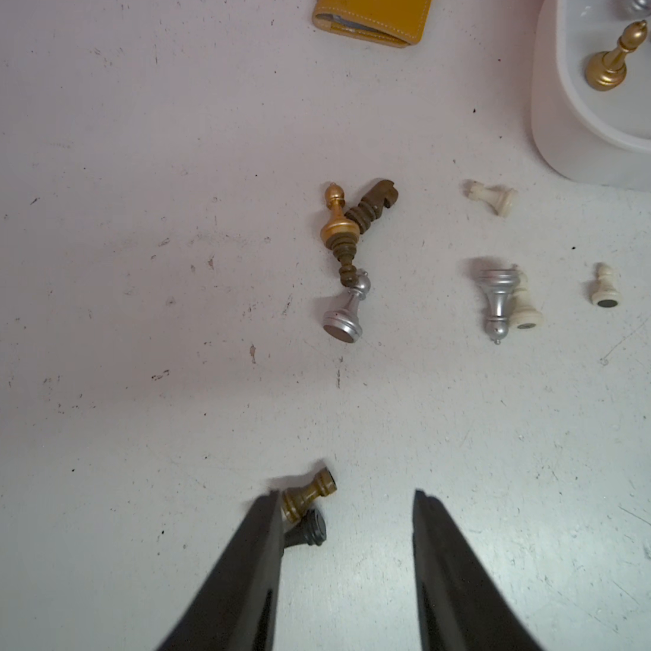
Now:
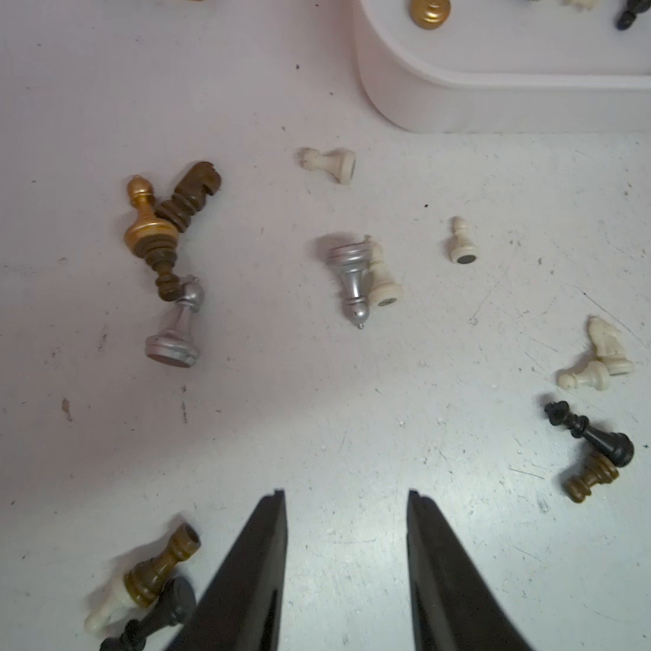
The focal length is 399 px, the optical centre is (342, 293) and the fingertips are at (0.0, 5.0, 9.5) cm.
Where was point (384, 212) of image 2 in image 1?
[533, 247]
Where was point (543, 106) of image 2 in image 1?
out of view
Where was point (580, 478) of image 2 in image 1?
out of view
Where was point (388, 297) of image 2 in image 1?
[528, 322]
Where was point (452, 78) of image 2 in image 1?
[623, 139]
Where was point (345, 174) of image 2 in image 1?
[505, 208]
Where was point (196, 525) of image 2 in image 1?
[333, 472]
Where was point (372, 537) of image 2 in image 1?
[478, 529]
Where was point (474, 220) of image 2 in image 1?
[619, 269]
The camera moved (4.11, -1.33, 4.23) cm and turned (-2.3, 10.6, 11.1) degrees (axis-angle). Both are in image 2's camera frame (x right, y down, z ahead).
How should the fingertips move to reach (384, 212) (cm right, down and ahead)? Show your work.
Same point in image 1: (533, 247)
Lens distortion: small
Without the rotation = (533, 247) rotated by (2.3, -10.6, -11.1) degrees = (437, 207)
Parallax in x = 437 - 384 = 53 px
Pixels from centre = 437 - 342 = 95 px
Depth = (focal length × move right - pixels from centre × move ahead) / parallax = (399 × 4.11 - 95 × 4.23) / 53 = (1639.89 - 401.85) / 53 = 1238.04 / 53 = 23.4 cm
Right of the camera ≈ 2.5 cm
Down from the camera ≈ -4.5 cm
Offset = (right, down, depth) - fingertips = (2.5, -4.5, 23.4) - (0.0, 5.0, 9.5) = (2.5, -9.5, 13.9) cm
Between the fingers? no
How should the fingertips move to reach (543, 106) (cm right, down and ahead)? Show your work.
Same point in image 1: out of view, so can't triangulate
Depth ≈ 20.3 cm
Right of the camera ≈ 10.2 cm
Down from the camera ≈ -8.9 cm
Offset = (right, down, depth) - fingertips = (10.2, -8.9, 20.3) - (0.0, 5.0, 9.5) = (10.2, -13.9, 10.8) cm
Between the fingers? no
